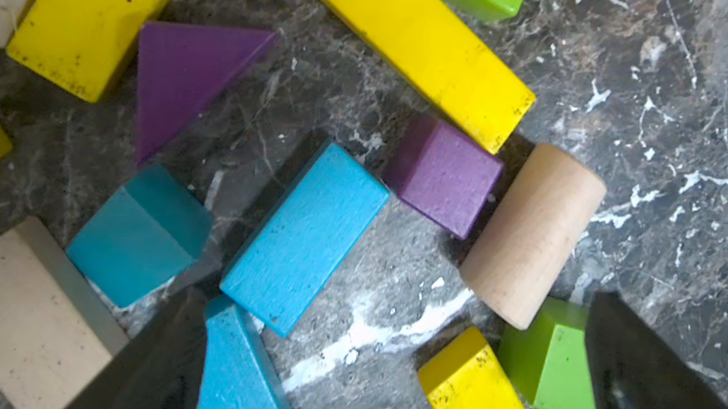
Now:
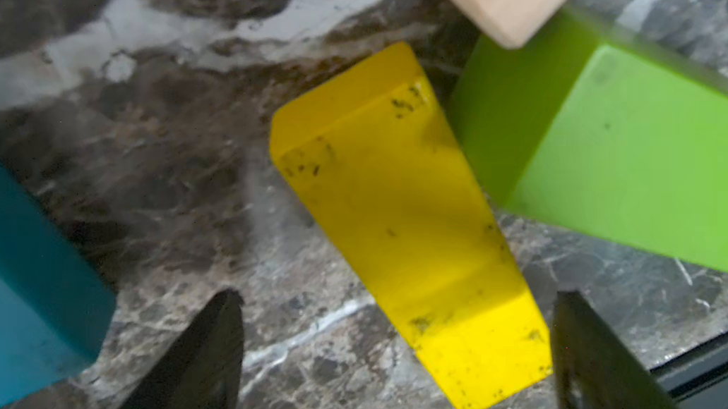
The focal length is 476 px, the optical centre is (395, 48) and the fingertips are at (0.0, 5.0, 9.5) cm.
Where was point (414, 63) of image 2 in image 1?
[482, 337]
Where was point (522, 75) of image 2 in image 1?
[529, 340]
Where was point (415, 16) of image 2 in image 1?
[476, 312]
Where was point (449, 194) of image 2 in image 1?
[506, 405]
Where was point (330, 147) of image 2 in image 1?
[452, 385]
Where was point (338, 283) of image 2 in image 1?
out of view
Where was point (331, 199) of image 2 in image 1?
out of view
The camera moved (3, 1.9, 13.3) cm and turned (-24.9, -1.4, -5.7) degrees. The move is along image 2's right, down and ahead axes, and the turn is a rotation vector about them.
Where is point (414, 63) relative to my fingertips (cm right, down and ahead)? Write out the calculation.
In image 1: (482, 337)
Lens distortion: small, but non-square pixels can throw off triangulation
Estimated depth ~ 8.2 cm
Right of the camera = (x - centre x) * depth / focal length = (414 - 395) * 8.2 / 476 = 0.3 cm
Down from the camera = (y - centre y) * depth / focal length = (63 - 48) * 8.2 / 476 = 0.3 cm
Offset = (right, down, depth) - fingertips = (0.3, 0.3, 8.2) - (0.0, 5.0, 9.5) = (0.3, -4.7, -1.3) cm
Between the fingers? no
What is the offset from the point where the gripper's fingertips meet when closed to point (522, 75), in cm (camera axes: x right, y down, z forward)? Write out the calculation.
In image 1: (529, 340)
Lens distortion: small, but non-square pixels can throw off triangulation
Estimated depth ~ 7.7 cm
Right of the camera = (x - centre x) * depth / focal length = (522 - 395) * 7.7 / 476 = 2.1 cm
Down from the camera = (y - centre y) * depth / focal length = (75 - 48) * 7.7 / 476 = 0.4 cm
Offset = (right, down, depth) - fingertips = (2.1, 0.4, 7.7) - (0.0, 5.0, 9.5) = (2.1, -4.6, -1.8) cm
Between the fingers? no
